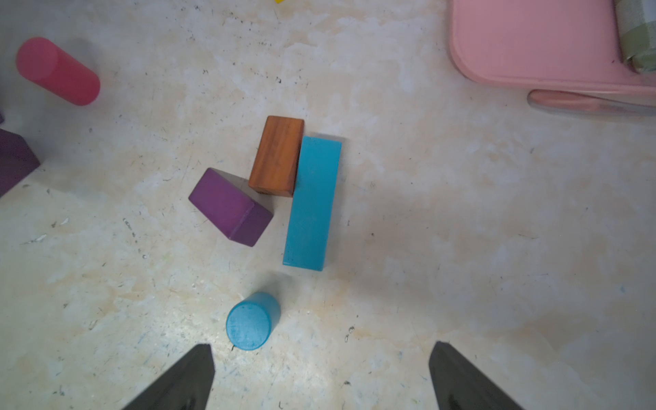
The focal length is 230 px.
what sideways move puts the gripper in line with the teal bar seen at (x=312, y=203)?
1.0cm left.
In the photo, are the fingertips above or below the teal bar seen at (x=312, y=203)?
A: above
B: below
B
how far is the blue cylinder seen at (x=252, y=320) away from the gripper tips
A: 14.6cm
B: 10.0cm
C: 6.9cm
C
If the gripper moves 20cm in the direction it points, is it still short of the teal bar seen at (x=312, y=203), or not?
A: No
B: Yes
A
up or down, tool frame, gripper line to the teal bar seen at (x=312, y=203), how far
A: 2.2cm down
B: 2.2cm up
B
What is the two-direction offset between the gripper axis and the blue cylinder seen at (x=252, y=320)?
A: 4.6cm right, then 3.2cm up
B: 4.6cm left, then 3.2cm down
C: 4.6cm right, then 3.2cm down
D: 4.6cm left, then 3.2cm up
B
